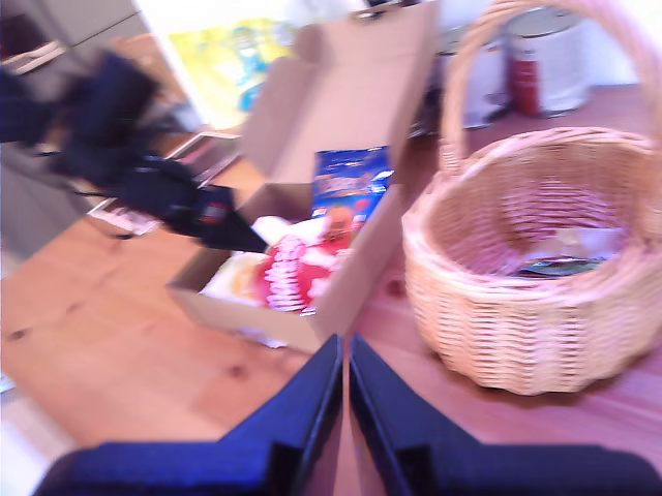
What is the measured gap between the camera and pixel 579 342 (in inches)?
12.02

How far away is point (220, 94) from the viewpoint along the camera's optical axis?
0.933 meters

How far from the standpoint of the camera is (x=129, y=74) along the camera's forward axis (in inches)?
15.06

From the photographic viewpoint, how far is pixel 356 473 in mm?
363

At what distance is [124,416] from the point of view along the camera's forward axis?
0.484 m

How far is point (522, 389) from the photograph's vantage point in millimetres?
346

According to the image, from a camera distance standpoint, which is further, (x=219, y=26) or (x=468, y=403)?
(x=219, y=26)

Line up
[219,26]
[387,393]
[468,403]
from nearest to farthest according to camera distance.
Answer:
[387,393]
[468,403]
[219,26]

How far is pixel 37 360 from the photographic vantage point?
1.984 feet

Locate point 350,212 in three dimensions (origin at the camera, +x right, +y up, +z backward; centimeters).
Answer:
(1.4, 4.3, -53.0)

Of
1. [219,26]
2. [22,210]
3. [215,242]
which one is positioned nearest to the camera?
[215,242]

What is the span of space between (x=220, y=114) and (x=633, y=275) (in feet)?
2.866

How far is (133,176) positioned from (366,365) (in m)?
0.367

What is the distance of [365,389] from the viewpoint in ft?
0.321

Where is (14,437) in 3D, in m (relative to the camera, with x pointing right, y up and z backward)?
(-0.353, -0.205, -0.510)

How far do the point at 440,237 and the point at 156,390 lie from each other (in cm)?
33.5

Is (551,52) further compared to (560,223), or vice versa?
(551,52)

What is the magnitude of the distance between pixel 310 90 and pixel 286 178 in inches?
5.73

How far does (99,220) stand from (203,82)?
1.103 ft

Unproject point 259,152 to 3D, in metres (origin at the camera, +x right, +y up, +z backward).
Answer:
(-0.103, 0.129, -0.614)

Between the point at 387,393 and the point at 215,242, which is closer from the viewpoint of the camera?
the point at 387,393

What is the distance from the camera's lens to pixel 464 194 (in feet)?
1.369

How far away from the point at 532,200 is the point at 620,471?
0.430m
